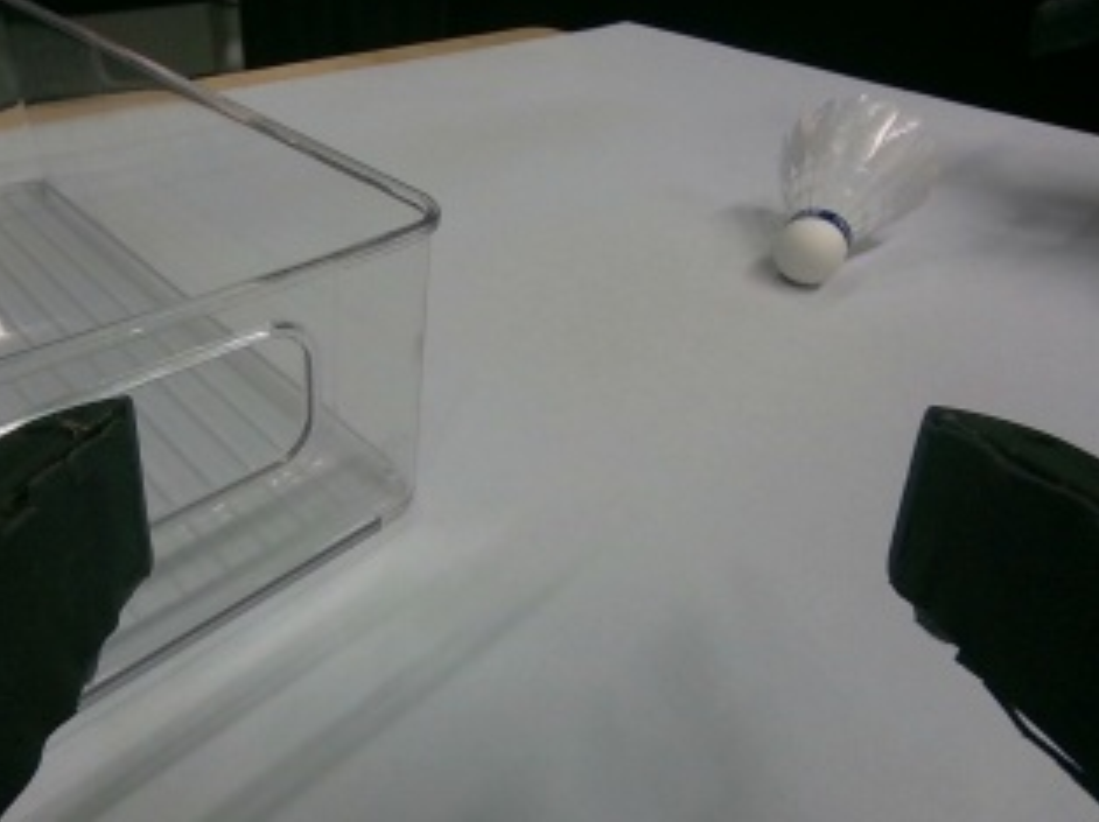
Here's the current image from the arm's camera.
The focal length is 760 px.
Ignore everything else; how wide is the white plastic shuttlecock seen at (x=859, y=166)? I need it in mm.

approx. 67 millimeters

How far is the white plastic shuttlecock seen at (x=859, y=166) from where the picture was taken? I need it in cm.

approx. 30.2 centimeters

